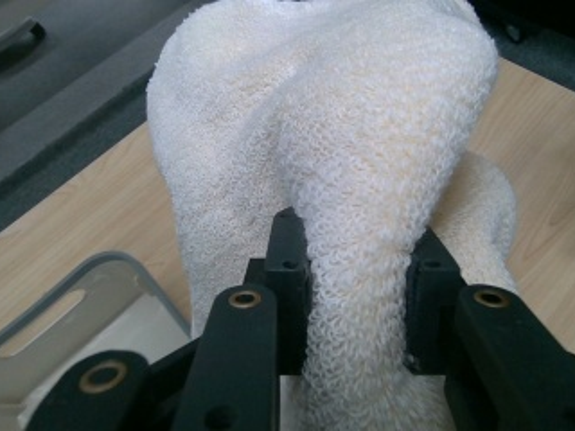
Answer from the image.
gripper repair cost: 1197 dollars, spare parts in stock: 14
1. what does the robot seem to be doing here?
it looks like the gripper is picking up or moving a cloth above a table.
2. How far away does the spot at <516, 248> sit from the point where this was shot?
381 millimeters.
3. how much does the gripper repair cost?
the gripper repair costs 1197 dollars.
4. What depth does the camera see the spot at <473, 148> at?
440 millimeters.
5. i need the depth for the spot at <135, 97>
1408 millimeters.
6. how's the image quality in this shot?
it's a bit soft and grainy, but the main things are easy to make out.
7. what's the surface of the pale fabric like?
fuzzy, looped terry texture
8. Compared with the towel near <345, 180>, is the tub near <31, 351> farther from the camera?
Yep.
